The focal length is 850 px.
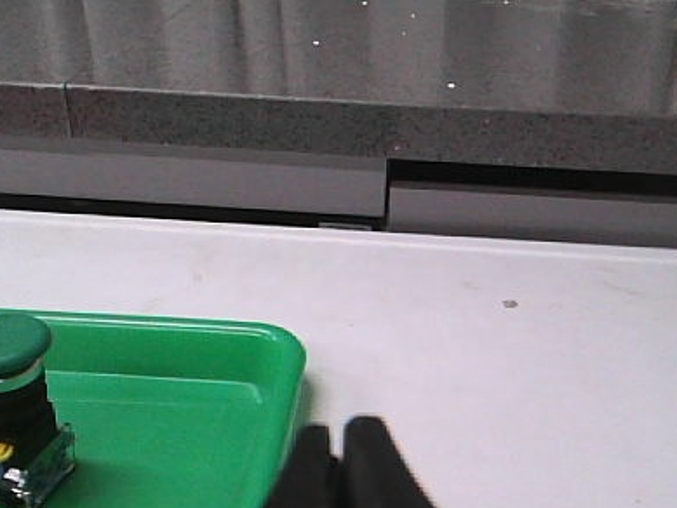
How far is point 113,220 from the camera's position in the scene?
2.054ft

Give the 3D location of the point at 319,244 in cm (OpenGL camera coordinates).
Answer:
(-1.3, 0.7, -58.9)

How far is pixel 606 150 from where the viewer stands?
554mm

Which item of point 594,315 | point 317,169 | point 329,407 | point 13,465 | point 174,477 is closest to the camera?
point 13,465

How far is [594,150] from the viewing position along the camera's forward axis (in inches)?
21.86

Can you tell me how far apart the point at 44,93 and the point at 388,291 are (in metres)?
0.278

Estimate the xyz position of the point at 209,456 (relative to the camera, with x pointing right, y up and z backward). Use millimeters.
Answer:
(-59, -93, -391)

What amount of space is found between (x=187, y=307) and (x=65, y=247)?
0.413ft

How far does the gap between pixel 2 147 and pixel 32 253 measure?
102 mm

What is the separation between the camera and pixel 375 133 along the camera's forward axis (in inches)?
22.44

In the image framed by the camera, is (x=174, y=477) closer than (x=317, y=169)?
Yes

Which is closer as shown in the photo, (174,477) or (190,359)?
(174,477)

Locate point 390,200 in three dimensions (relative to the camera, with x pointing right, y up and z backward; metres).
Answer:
(0.037, 0.037, -0.598)

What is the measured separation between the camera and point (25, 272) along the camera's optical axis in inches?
21.74

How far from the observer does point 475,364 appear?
0.457 m

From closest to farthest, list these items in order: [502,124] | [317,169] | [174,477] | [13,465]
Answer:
[13,465] → [174,477] → [502,124] → [317,169]

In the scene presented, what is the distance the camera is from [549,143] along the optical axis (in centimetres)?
55.8

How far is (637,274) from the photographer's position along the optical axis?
55.1 cm

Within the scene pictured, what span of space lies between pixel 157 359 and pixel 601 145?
0.313 metres

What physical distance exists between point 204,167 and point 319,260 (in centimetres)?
11.8

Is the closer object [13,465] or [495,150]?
[13,465]

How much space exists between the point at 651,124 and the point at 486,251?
0.132 m

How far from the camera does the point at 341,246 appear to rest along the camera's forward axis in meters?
0.586
